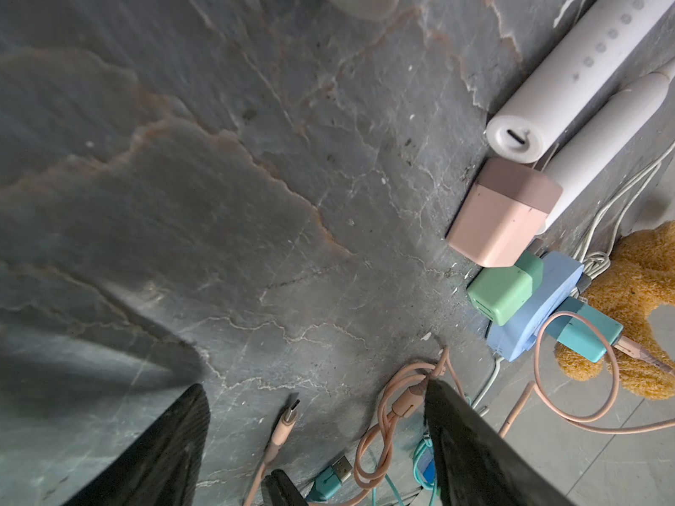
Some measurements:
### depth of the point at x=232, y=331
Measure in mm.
It's 98 mm away.

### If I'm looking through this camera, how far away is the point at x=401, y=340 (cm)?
It's 19.2 cm away.

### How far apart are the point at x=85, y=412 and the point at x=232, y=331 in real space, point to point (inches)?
Looks like 1.8 in.

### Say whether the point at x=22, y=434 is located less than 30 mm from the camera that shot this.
no

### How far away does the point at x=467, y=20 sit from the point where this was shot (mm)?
The camera is 94 mm from the point at x=467, y=20.

